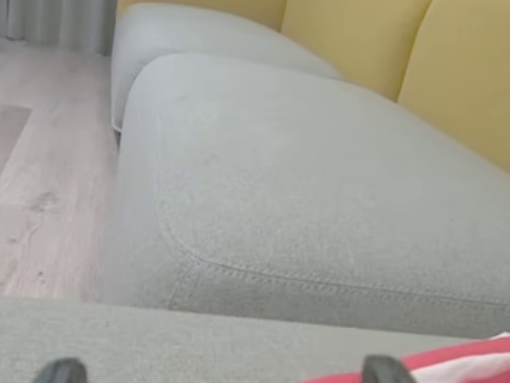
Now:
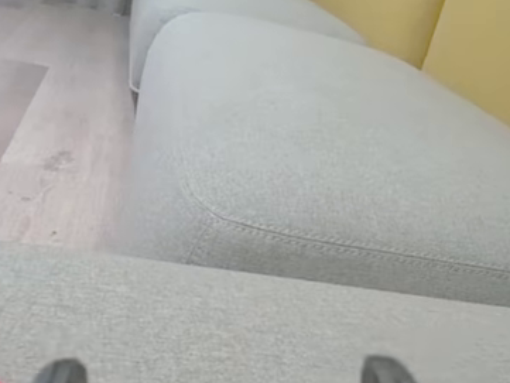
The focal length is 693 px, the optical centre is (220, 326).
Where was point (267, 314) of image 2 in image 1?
[244, 360]
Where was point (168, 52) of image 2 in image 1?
[148, 95]
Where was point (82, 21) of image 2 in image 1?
[65, 63]
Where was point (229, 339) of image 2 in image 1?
out of view
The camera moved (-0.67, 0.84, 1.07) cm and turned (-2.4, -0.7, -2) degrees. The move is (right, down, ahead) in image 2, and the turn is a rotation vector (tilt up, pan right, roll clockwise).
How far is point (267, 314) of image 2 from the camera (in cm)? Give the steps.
Match in image 1: (244, 360)
Lens distortion: small
Corrected for the turn = (244, 360) rotated by (2.4, 0.7, 2) degrees = (252, 332)
Disparity in y = 332 − 314 = 18 px
Pixels from centre = 332 − 326 = 6 px
Depth = (focal length × move down − pixels from centre × move ahead) ÷ disparity = (693 × 0.84 − 6 × 1.07) ÷ 18 = (582.12 − 6.42) ÷ 18 = 575.7 ÷ 18 = 32.0 cm
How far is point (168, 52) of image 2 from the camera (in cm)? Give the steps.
Match in image 1: (148, 95)
Lens distortion: small
Corrected for the turn = (148, 95) rotated by (2.4, 0.7, 2) degrees = (164, 60)
Disparity in y = 60 − 52 = 8 px, too small to triangulate
Estimated depth ≈ 111.0 cm
